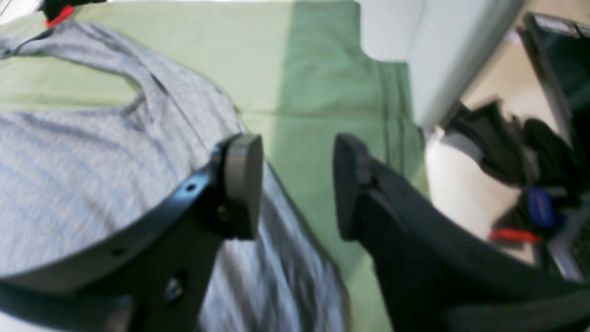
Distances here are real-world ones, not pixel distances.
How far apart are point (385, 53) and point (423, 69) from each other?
0.249ft

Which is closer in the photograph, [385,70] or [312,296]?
[312,296]

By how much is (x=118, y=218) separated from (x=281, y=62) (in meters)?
0.27

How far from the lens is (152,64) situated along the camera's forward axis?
352mm

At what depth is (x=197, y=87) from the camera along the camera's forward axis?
335 millimetres

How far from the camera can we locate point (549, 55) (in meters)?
0.33

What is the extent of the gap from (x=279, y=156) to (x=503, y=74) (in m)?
0.31

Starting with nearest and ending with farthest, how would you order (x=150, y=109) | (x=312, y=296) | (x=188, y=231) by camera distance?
(x=188, y=231)
(x=312, y=296)
(x=150, y=109)

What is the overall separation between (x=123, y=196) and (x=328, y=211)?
9.06 inches

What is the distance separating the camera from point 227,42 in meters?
0.36

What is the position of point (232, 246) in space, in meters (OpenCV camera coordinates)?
(-0.065, 0.082, 0.258)

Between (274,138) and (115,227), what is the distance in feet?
0.65

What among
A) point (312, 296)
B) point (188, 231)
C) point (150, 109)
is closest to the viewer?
point (188, 231)

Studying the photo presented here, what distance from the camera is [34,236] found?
26.9 cm

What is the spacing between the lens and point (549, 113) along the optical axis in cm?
30.3

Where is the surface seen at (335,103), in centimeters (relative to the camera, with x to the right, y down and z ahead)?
(5.0, -7.9, 31.7)

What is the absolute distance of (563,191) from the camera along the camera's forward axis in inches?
9.93

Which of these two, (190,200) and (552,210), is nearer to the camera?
(190,200)

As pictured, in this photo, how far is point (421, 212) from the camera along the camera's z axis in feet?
0.22

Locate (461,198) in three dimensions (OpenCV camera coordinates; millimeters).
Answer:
(177, 34, 269)

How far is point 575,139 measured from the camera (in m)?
0.28

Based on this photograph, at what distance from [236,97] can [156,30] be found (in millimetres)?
185

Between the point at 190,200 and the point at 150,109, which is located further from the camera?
the point at 150,109
